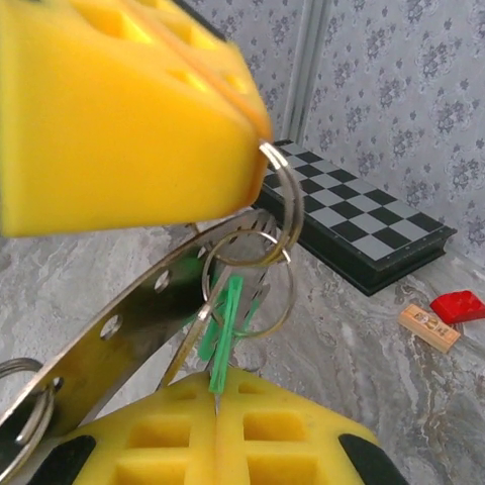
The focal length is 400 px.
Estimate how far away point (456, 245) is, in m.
0.612
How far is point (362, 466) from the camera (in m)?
0.055
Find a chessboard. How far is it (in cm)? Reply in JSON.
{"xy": [359, 229], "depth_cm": 54.4}
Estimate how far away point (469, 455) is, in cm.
34.3
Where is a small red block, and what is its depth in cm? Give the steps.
Location: (456, 307)
Endpoints: (434, 311), (482, 302)
Apparent size = √((482 - 434)² + (311 - 302)²) = 49 px
True size ≈ 5.7 cm
Depth = focal length × true size / apparent size = 400 × 5.7 / 49 = 46.5 cm
